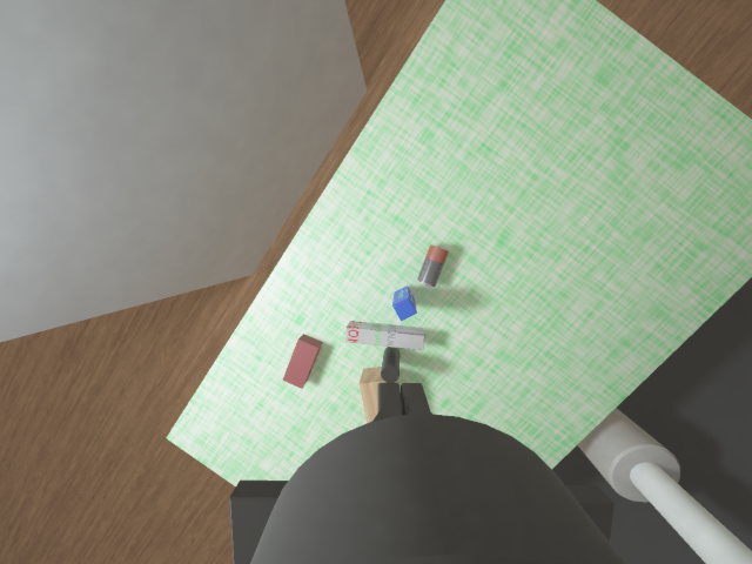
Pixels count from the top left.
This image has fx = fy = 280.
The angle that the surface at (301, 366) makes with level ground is 0 deg.
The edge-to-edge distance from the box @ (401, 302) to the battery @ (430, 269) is 16 millimeters.
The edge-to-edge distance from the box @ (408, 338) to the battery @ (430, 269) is 63 millimeters.
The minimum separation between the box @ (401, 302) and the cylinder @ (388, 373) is 62 millimeters.
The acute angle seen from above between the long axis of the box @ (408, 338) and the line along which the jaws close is 4 deg.
